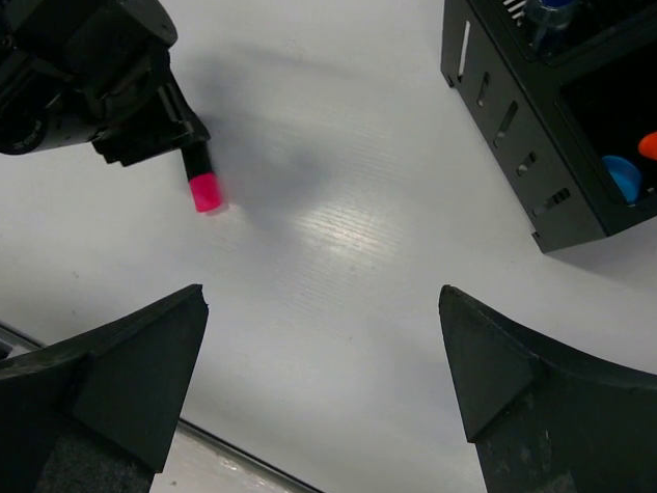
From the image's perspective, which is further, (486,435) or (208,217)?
(208,217)

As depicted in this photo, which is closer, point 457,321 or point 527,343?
point 527,343

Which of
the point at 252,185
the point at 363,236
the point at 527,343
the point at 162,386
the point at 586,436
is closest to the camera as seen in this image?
the point at 586,436

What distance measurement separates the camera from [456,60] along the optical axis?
1.019 ft

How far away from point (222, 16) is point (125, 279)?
0.297m

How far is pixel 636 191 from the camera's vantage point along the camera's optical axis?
0.744ft

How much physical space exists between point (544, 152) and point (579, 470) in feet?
0.698

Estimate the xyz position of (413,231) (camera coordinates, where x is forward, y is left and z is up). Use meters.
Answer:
(0.362, -0.076, 0.013)

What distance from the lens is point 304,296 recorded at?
0.381 metres

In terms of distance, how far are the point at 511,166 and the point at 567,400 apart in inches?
10.85

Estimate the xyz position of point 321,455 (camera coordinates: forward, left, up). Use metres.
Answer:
(0.366, 0.006, -0.187)

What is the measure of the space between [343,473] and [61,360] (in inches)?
13.30

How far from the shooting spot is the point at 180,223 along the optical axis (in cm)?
41.9

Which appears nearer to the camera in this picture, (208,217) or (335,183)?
(335,183)

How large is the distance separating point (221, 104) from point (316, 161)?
0.399 feet

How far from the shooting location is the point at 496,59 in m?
0.239

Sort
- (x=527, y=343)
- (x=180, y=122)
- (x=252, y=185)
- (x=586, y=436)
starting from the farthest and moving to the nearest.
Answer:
(x=252, y=185) → (x=180, y=122) → (x=527, y=343) → (x=586, y=436)

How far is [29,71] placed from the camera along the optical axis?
201 millimetres

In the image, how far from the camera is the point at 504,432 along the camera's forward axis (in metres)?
0.090

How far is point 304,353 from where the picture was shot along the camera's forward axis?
377 millimetres

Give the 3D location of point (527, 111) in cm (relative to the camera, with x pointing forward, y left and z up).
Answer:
(23.3, -11.6, 7.9)

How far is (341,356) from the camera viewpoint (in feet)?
1.208

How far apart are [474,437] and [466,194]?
0.274 m
